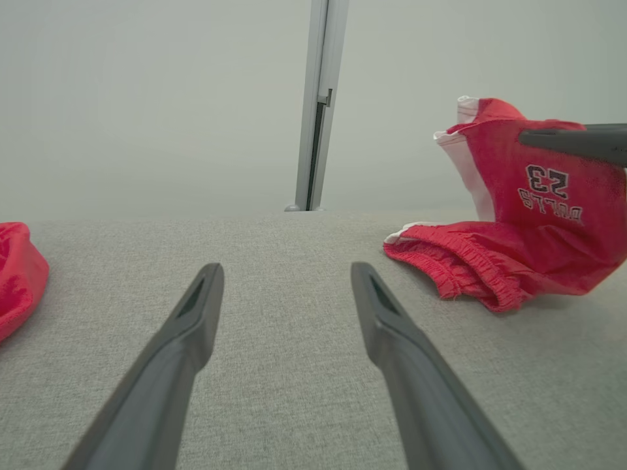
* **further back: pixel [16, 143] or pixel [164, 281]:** pixel [16, 143]
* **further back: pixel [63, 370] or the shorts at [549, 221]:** the shorts at [549, 221]
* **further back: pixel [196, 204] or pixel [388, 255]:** pixel [196, 204]
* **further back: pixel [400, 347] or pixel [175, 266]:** pixel [175, 266]
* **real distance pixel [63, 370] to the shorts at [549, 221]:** 15.2 in
